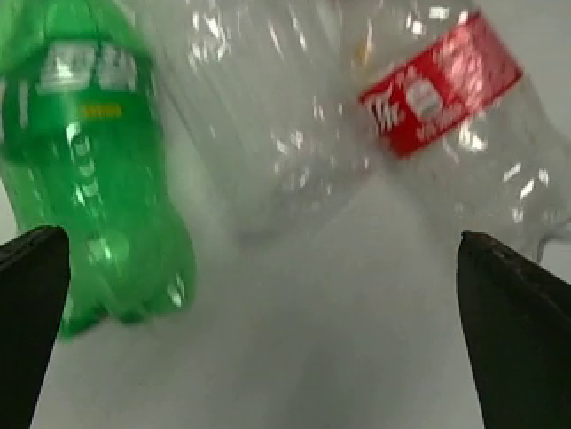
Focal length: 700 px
Prompt: Find the green bottle and give the pixel. Answer 'NOT_FOUND' if you can't see it.
Response: (x=77, y=160)

